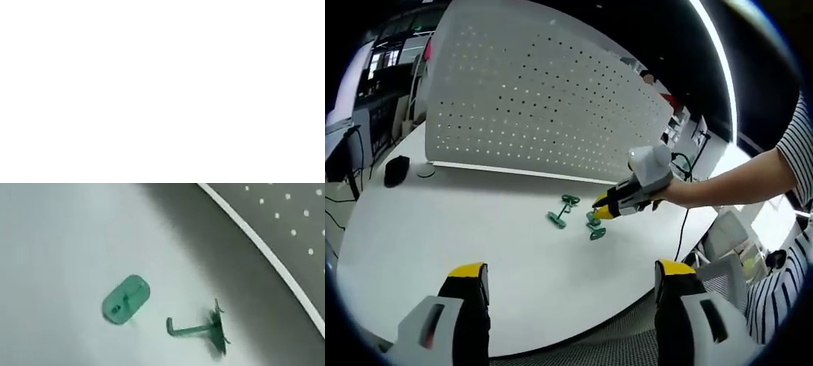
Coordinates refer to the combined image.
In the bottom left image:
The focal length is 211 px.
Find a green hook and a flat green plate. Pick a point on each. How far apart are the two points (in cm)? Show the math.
Green hook: pixel (201, 328), depth ≈ 16.4 cm
Flat green plate: pixel (124, 298), depth ≈ 16.4 cm
Difference across the image ≈ 6.5 cm
Depth difference = 16.4 − 16.4 = 0.0 cm
Distance = √(difference across the image² + depth difference²) = √(6.5² + 0.0²) = 6.5 cm
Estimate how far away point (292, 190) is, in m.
0.162
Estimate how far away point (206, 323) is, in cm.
17.1
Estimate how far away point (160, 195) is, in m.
0.263
